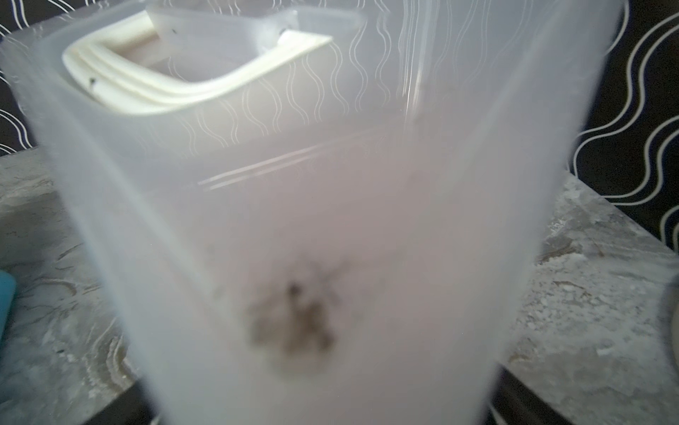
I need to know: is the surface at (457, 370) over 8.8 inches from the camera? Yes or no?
No
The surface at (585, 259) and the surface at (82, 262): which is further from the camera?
The surface at (82, 262)
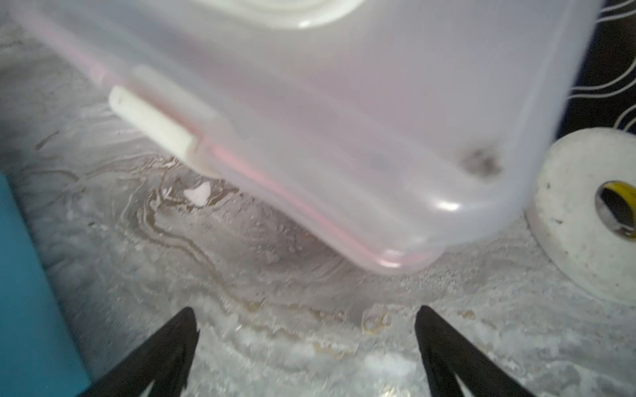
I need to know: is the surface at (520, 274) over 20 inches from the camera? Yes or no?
No
